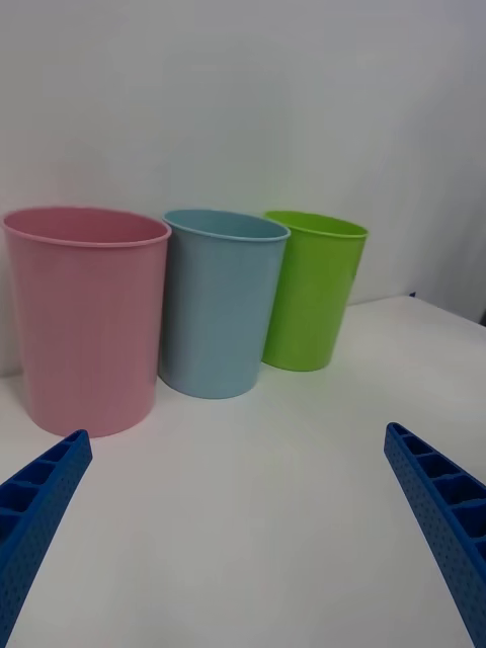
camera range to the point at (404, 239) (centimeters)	95.4
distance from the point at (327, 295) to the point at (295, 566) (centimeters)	36.4
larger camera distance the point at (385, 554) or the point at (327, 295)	point at (327, 295)
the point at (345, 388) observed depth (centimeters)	60.5
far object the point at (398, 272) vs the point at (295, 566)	point at (398, 272)
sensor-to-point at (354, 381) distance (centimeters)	62.7
